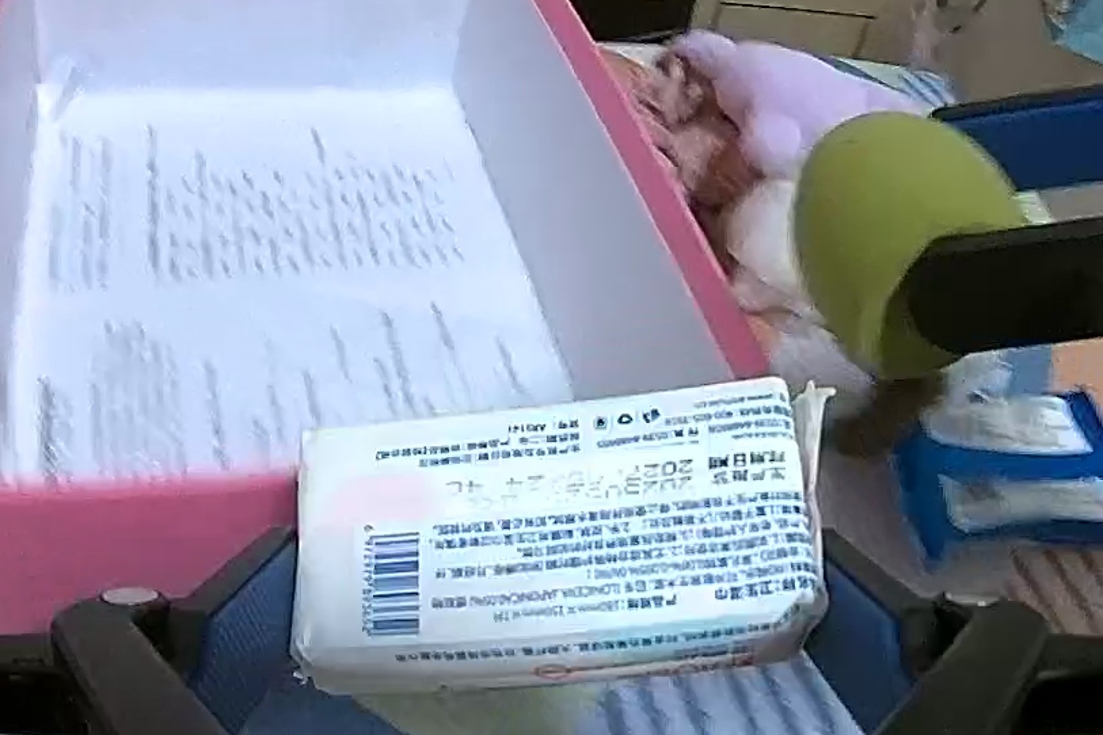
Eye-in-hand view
[request] If paper is unrolled rightward across the image from beyond both, which of the lilac plush animal at column 783, row 99 or the white tissue pack at column 616, row 534 vanishes under it second?
[reply] The lilac plush animal
[request] If a tape measure were stretched from the white tissue pack at column 616, row 534 to the lilac plush animal at column 783, row 99, which way would it unroll in the image, right or left?
[reply] Right
